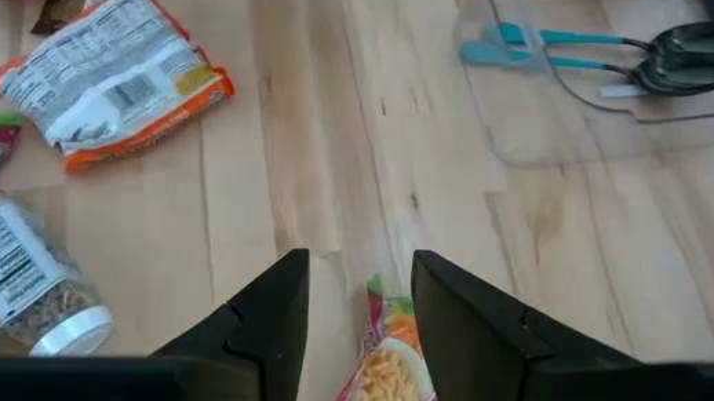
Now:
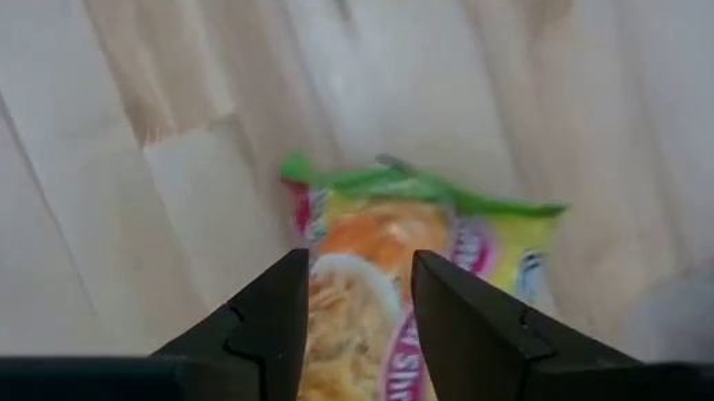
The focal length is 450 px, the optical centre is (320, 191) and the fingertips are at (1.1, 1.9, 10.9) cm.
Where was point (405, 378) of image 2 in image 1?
out of view
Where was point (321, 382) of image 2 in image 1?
out of view
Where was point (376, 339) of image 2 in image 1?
out of view
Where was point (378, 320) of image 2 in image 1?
[415, 395]
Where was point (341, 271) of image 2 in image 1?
[396, 352]
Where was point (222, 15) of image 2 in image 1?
[343, 195]
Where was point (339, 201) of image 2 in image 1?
[400, 309]
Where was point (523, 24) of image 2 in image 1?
[530, 233]
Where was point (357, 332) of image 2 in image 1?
[400, 400]
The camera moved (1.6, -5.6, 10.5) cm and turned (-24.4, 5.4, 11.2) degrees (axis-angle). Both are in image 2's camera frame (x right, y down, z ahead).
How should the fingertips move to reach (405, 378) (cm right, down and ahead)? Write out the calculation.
Match in image 1: out of view, so can't triangulate
Depth by eye: about 16.6 cm
Right of the camera = (x - centre x) * depth / focal length = (405 - 320) * 16.6 / 450 = 3.1 cm
Down from the camera = (y - centre y) * depth / focal length = (378 - 191) * 16.6 / 450 = 6.9 cm
Offset = (right, down, depth) - fingertips = (3.1, 6.9, 16.6) - (1.1, 1.9, 10.9) = (2.0, 5.0, 5.7) cm
If I closed now, would that point be between the fingertips? no
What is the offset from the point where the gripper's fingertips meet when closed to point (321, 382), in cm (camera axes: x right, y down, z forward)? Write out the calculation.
Match in image 1: out of view, so can't triangulate
Depth by eye: about 16.6 cm
Right of the camera = (x - centre x) * depth / focal length = (321 - 320) * 16.6 / 450 = 0.0 cm
Down from the camera = (y - centre y) * depth / focal length = (382 - 191) * 16.6 / 450 = 7.0 cm
Offset = (right, down, depth) - fingertips = (0.0, 7.0, 16.6) - (1.1, 1.9, 10.9) = (-1.1, 5.1, 5.7) cm
If I closed now, would that point be between the fingertips? no
